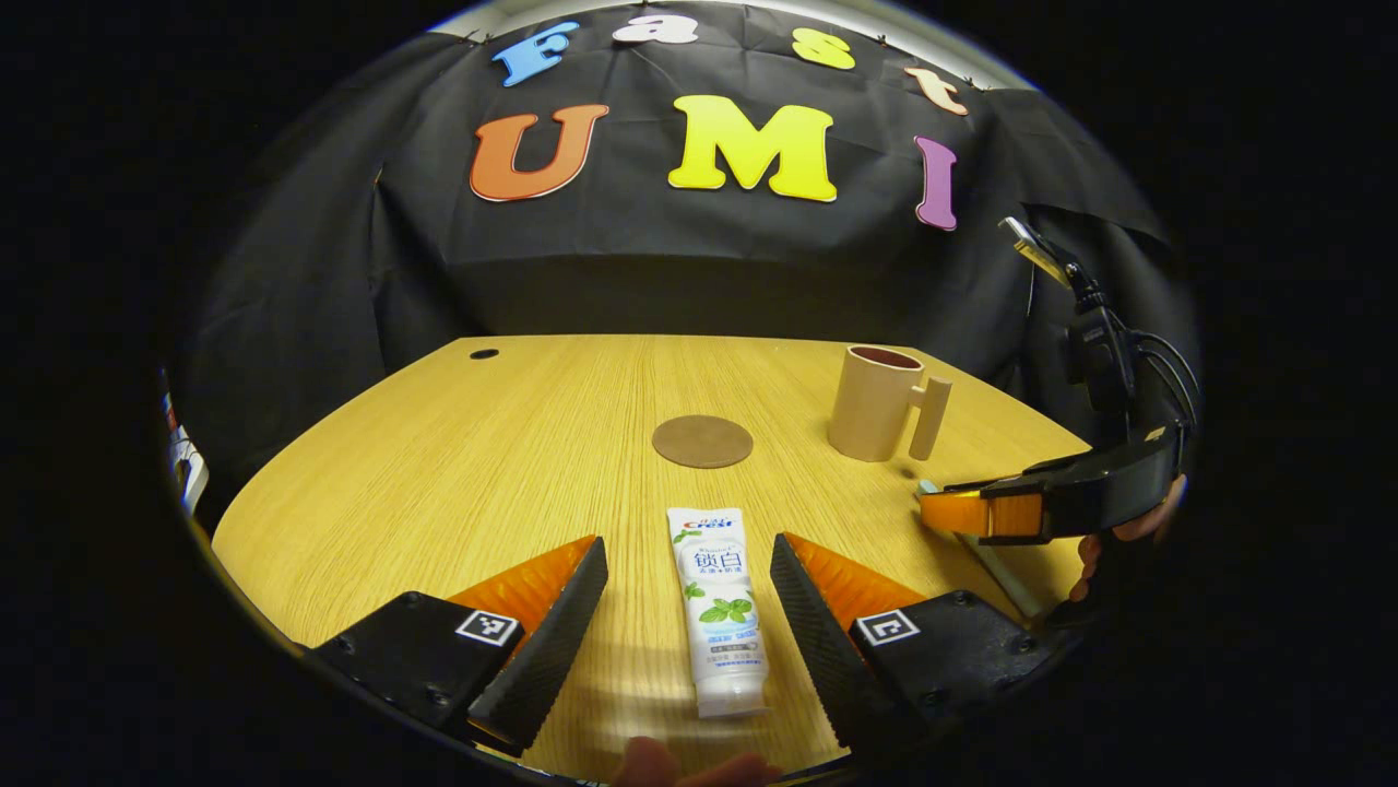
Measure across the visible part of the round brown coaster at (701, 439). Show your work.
Actual size ≈ 9.2 cm
Edges: (652, 441), (753, 441)
Size in pixels = 753 − 652 = 101 px
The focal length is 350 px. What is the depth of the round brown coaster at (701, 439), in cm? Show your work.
Depth = focal length × actual size ÷ size in pixels = 350 × 9.2 ÷ 101 = 31.9 cm
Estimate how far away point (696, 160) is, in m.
0.526
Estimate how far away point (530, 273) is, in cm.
58.1
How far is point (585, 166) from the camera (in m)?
0.502
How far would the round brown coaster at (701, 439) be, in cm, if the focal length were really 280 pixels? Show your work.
Depth = focal length × actual size ÷ size in pixels = 280 × 9.2 ÷ 101 = 25.5 cm
